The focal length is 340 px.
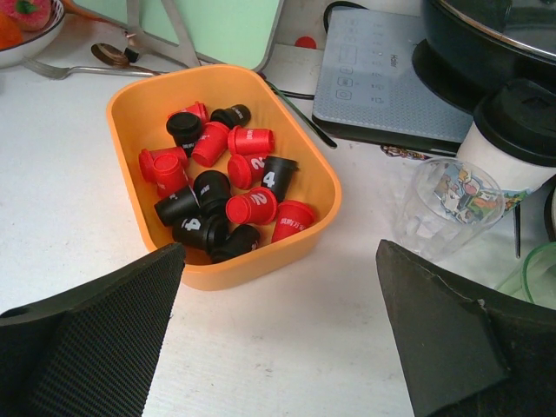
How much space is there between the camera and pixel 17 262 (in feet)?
0.972

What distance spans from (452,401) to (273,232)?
241 mm

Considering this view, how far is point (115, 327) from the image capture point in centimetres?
9.1

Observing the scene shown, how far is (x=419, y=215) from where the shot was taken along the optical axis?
269mm

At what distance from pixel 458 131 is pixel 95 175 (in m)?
0.387

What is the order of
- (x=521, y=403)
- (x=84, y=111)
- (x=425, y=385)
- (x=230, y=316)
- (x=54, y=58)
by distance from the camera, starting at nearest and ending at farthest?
1. (x=521, y=403)
2. (x=425, y=385)
3. (x=230, y=316)
4. (x=84, y=111)
5. (x=54, y=58)

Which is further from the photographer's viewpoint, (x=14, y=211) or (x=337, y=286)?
(x=14, y=211)

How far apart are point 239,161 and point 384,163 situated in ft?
0.555

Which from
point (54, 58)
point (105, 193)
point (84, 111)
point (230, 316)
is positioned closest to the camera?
point (230, 316)

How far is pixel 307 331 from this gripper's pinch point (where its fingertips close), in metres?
0.150

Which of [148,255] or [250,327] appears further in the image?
[250,327]

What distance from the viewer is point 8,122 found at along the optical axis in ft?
1.320

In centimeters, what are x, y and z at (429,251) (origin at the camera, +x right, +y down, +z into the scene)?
(13.0, 3.6, 29.7)

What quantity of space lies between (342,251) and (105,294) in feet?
0.830

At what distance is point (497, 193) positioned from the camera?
0.273 m

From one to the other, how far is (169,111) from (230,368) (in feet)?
0.922

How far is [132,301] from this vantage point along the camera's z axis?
101mm

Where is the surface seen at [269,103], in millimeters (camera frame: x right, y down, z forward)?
(-11, -111, 354)

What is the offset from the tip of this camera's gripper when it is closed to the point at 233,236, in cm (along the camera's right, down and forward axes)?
(-3.5, 0.4, 14.2)

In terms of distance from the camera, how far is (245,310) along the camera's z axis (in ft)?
0.923

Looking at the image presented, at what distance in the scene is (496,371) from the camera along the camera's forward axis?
66mm

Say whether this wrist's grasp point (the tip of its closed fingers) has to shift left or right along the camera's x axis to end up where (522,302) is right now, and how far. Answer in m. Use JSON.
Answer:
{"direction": "right", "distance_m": 0.064}

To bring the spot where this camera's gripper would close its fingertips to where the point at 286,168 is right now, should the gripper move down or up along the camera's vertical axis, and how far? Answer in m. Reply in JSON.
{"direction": "up", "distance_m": 0.057}

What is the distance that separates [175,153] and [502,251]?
1.108 ft

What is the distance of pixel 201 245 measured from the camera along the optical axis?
28.6 cm

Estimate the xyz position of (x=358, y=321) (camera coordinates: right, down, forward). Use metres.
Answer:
(0.064, 0.091, 0.281)

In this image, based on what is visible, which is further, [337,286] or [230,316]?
[337,286]
